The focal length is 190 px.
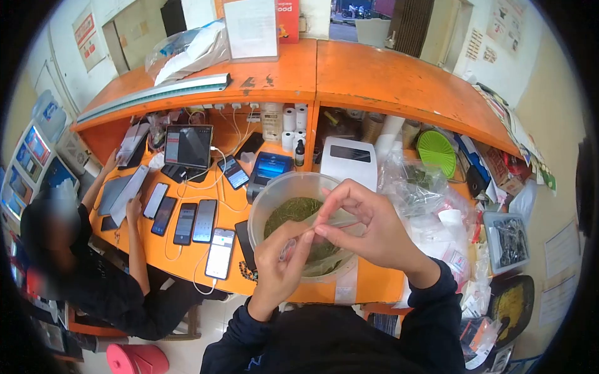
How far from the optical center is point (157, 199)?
0.64 m

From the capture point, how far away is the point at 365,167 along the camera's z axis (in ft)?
1.82

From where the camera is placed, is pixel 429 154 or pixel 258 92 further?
pixel 429 154

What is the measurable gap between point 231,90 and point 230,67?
5.46 inches

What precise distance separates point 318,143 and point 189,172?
0.57 meters

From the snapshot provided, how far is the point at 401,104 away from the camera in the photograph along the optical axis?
1.184 ft

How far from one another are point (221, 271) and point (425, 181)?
73.7 centimetres

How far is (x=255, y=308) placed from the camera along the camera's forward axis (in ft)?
0.76

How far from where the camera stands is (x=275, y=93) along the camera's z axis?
0.38m

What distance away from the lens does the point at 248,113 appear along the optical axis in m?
0.89

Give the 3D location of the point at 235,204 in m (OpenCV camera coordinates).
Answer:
(-0.223, 0.061, 0.652)

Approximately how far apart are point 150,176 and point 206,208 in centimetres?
38.4

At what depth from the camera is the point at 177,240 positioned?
563mm

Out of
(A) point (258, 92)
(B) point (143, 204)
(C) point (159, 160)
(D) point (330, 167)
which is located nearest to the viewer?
(A) point (258, 92)

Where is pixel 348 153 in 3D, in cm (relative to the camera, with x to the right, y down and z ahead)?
(15.1, -10.1, 57.6)

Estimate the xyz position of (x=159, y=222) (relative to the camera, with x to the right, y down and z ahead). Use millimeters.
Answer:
(-533, 137, 590)

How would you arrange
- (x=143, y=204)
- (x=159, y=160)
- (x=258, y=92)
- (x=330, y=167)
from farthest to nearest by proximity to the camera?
(x=159, y=160), (x=143, y=204), (x=330, y=167), (x=258, y=92)

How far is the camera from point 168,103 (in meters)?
0.39

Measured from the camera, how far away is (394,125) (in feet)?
1.86

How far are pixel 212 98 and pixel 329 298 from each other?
0.62 metres

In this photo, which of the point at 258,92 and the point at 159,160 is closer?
the point at 258,92

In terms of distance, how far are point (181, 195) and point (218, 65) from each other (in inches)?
19.56
